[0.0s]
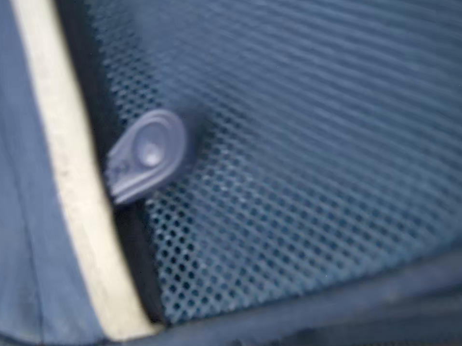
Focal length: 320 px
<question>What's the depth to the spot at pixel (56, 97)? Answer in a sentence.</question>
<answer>That's 2.5 in.</answer>
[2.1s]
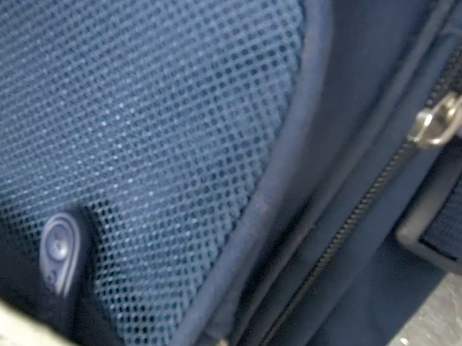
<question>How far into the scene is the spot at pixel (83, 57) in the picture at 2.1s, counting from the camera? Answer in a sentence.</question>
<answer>Its depth is about 2.8 in.</answer>
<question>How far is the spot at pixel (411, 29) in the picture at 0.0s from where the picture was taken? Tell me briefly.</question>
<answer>Somewhere near 2.2 in.</answer>
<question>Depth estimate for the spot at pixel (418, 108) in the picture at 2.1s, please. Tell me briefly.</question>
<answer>Approximately 3.1 in.</answer>
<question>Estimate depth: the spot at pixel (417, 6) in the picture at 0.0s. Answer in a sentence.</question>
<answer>I'd say 2.2 in.</answer>
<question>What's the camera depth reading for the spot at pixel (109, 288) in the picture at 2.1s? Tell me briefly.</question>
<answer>About 2.9 in.</answer>
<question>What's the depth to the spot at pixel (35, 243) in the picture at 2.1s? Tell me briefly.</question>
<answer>About 3.0 in from the camera.</answer>
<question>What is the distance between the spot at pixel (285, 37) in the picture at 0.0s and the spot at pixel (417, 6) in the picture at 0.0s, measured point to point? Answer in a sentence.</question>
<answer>It's about 0.8 in.</answer>
